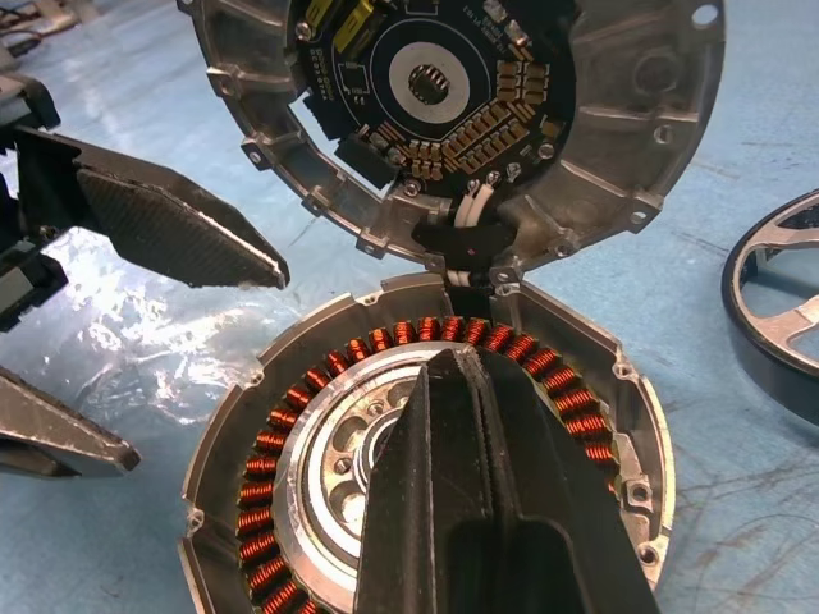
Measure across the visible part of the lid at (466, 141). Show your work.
Actual size ~ 9.0 cm
Endpoints: (245, 141), (698, 141)
Apparent size = 698 - 245 = 453 px
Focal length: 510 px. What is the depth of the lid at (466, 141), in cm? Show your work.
Distance from the camera = focal length * actual size / apparent size = 510 * 9.0 / 453 = 10.1 cm
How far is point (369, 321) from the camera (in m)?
0.13
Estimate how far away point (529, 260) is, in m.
0.11
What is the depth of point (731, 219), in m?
0.17
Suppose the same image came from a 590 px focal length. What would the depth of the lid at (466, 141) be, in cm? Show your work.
Distance from the camera = focal length * actual size / apparent size = 590 * 9.0 / 453 = 11.7 cm
